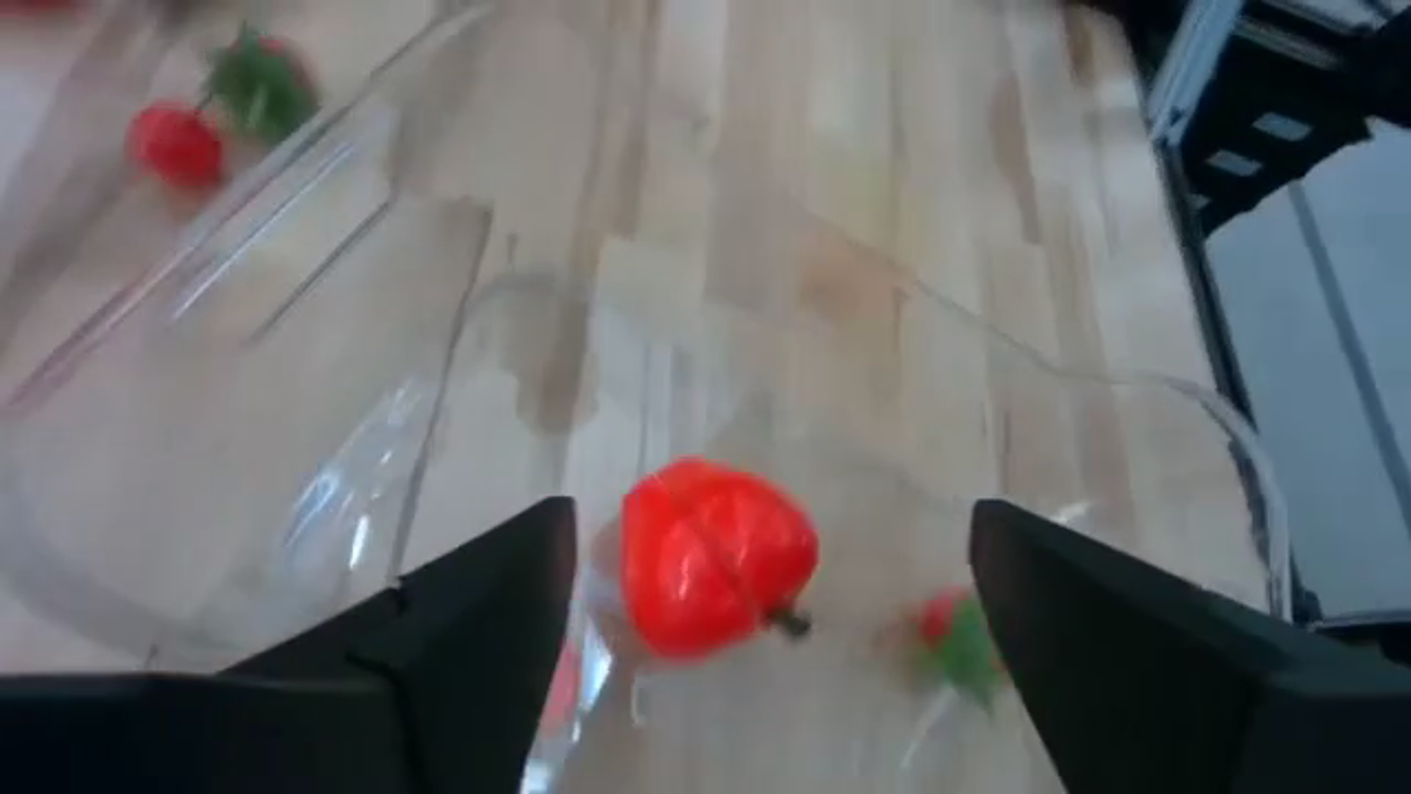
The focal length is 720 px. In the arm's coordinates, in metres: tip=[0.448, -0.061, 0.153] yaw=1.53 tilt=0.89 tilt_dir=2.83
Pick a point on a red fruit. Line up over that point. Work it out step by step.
Red fruit: at (711, 559)
Spot straight below the gripper: (640, 640)
Offset right in the picture ~ 0.017 m
Offset up in the picture ~ 0.021 m
Picture right, in the arm's axes = (cos(yaw), sin(yaw)) = (cos(1.53), sin(1.53)) = (0.041, 0.999)
Picture up, in the arm's axes = (-sin(yaw), cos(yaw)) = (-0.999, 0.041)
Move = offset right * picture right + offset up * picture up = 0.017 * (0.041, 0.999) + 0.021 * (-0.999, 0.041) = (-0.020, 0.018) m
New position = tip + move = (0.448, -0.061) + (-0.020, 0.018) = (0.428, -0.043) m
Length of the move = sqrt((-0.020)**2 + 0.018**2) = 0.027 m
Lined up already (within 0.02 m)? 0.027 >= 0.02, so no
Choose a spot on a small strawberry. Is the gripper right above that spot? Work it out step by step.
Small strawberry: at (951, 636)
Spot straight below the gripper: (640, 640)
Offset right in the picture ~ 0.113 m
Offset up in the picture ~ 0.011 m
Picture right, in the arm's axes = (cos(yaw), sin(yaw)) = (cos(1.53), sin(1.53)) = (0.041, 0.999)
Picture up, in the arm's axes = (-sin(yaw), cos(yaw)) = (-0.999, 0.041)
Move = offset right * picture right + offset up * picture up = 0.113 * (0.041, 0.999) + 0.011 * (-0.999, 0.041) = (-0.006, 0.113) m
New position = tip + move = (0.448, -0.061) + (-0.006, 0.113) = (0.442, 0.052) m
Length of the move = sqrt((-0.006)**2 + 0.113**2) = 0.113 m
Lined up (within 0.02 m)? 0.113 >= 0.02, so no
